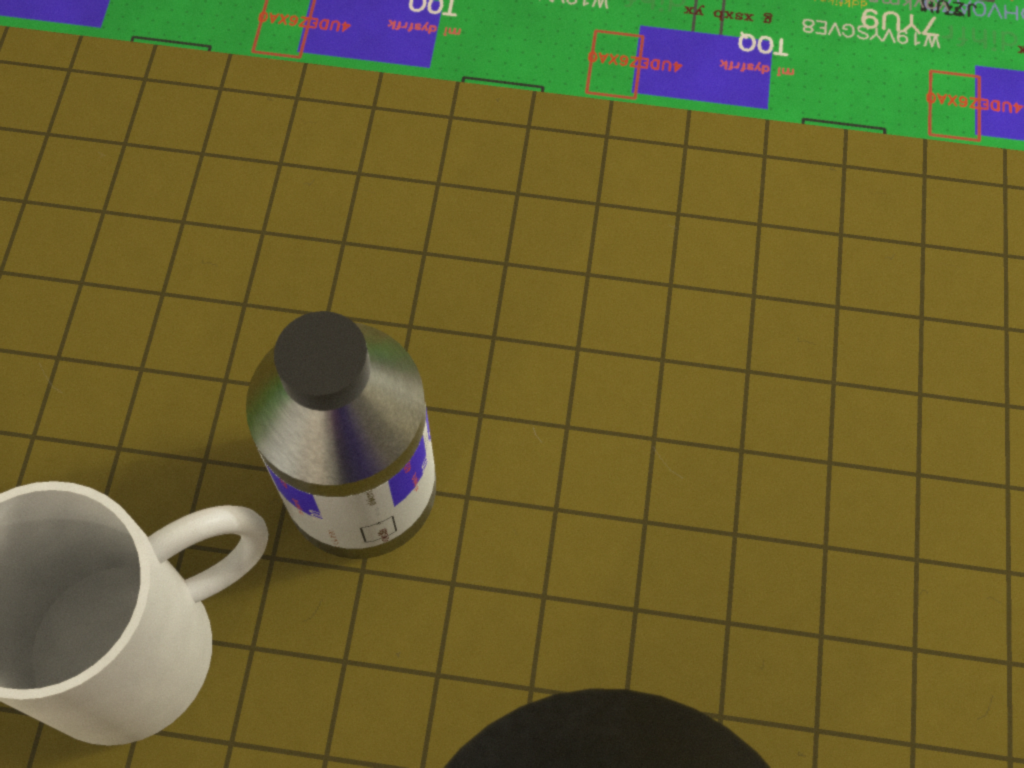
The spot at pixel (x=166, y=551) and the mug at (x=92, y=603) differ in depth, and the closer of them is the spot at pixel (x=166, y=551).
The bottle at (x=344, y=434) and the spot at pixel (x=492, y=759) differ in depth, and the closer of them is the spot at pixel (x=492, y=759).
The spot at pixel (x=765, y=253) and the spot at pixel (x=285, y=386) differ in depth, and the closer of them is the spot at pixel (x=285, y=386).
The spot at pixel (x=117, y=498) and the spot at pixel (x=8, y=539) differ in depth, and the closer of them is the spot at pixel (x=8, y=539).
The spot at pixel (x=385, y=526) has a depth from the camera of 49.9cm.
From the mug at (x=92, y=603) to the bottle at (x=344, y=434) it is 15.4cm.
